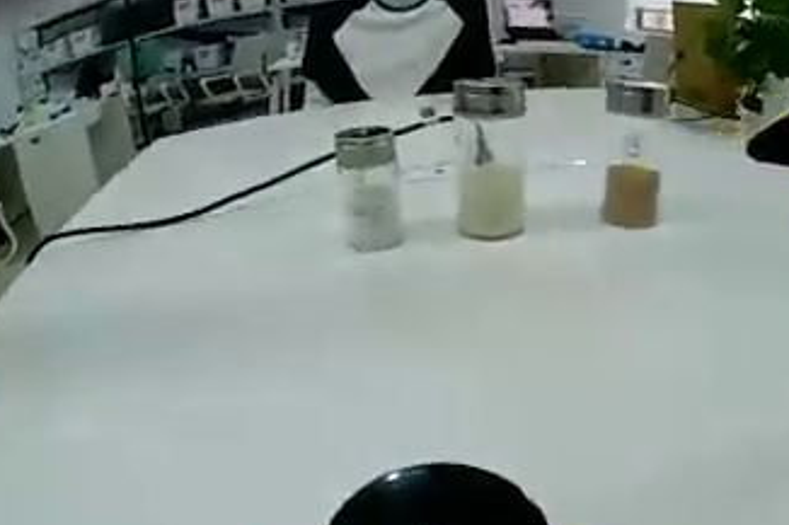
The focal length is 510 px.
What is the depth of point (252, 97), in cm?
369.6
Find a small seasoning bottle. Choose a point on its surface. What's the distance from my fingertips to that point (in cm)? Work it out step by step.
Where the fingertips would meet: at (438, 521), depth ~ 12.4 cm
Small seasoning bottle: at (364, 148), depth ~ 34.8 cm
Ahead = object depth - fingertip depth = 34.8 - 12.4 = 22.4 cm
Right of the fingertips ~ -5.8 cm
Down from the fingertips ~ -17.7 cm
Total distance = sqrt(ahead**2 + right**2 + down**2) = sqrt(22.4**2 + (-5.8)**2 + (-17.7)**2) = 29.1 cm
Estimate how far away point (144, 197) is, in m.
0.579
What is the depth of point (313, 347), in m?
0.288
